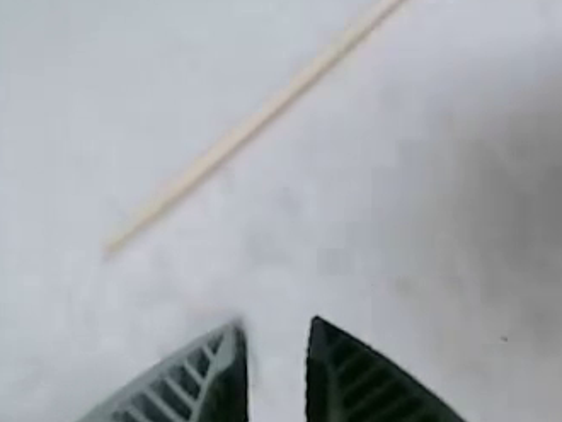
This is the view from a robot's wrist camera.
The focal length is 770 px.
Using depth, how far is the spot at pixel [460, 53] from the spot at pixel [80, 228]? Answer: Best guess: 13.5 centimetres.
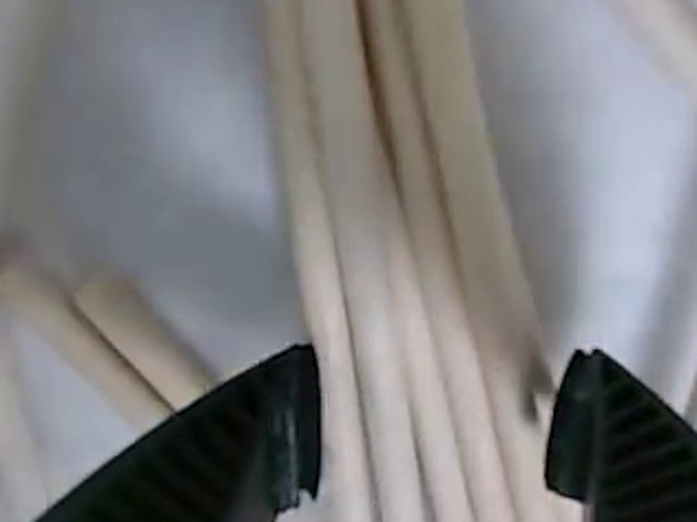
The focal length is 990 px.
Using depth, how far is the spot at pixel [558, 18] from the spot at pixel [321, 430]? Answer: Best guess: 6.0 centimetres.
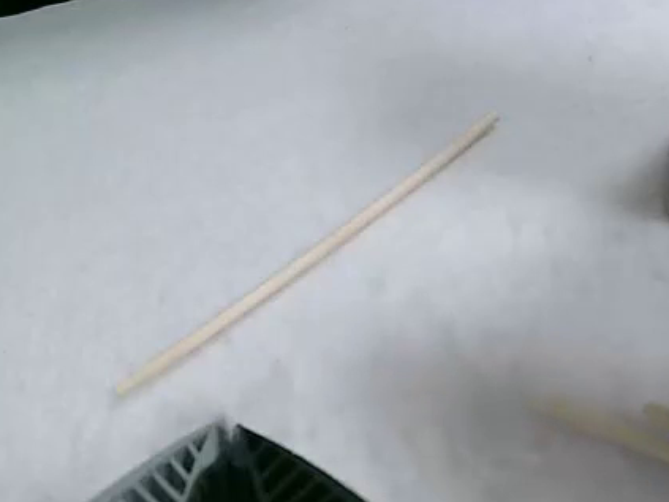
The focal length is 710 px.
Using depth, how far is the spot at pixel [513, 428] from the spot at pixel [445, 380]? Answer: Best guess: 2.6 centimetres.
